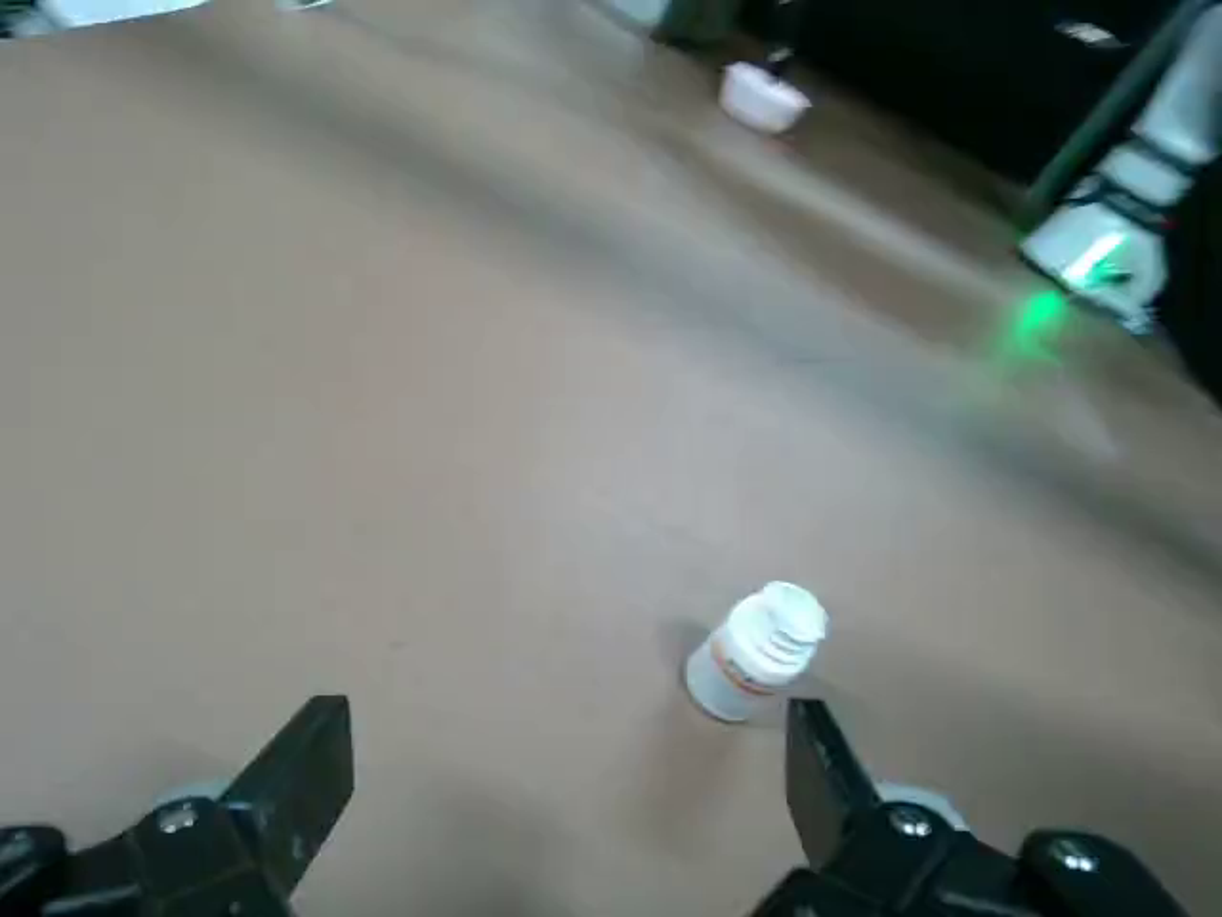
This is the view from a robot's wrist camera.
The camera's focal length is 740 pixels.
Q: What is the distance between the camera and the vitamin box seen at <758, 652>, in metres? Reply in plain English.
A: The vitamin box seen at <758, 652> has a depth from the camera of 0.27 m.
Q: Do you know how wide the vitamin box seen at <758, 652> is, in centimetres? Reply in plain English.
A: The real-world width of the vitamin box seen at <758, 652> is close to 3 cm.
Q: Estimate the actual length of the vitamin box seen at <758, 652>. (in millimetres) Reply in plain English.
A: Tip to tip, the vitamin box seen at <758, 652> measures about 62 mm.
